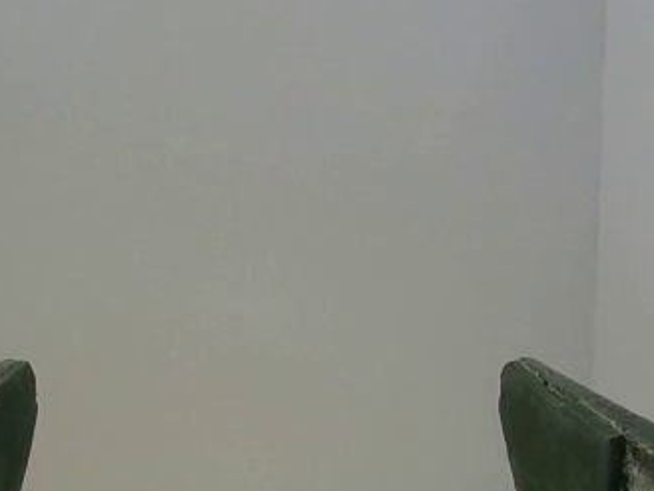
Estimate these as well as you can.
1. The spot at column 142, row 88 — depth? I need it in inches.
29.9in
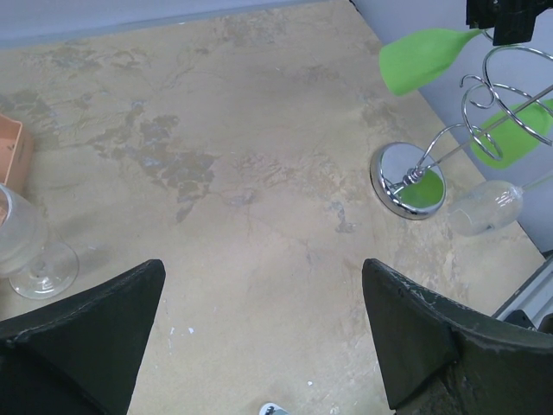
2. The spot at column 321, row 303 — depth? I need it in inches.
18.5in
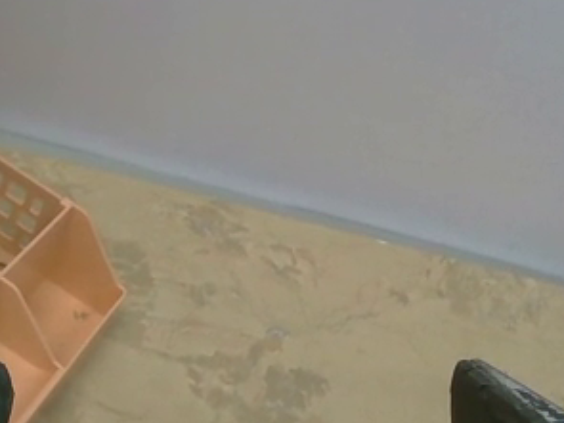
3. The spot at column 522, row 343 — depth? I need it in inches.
30.5in
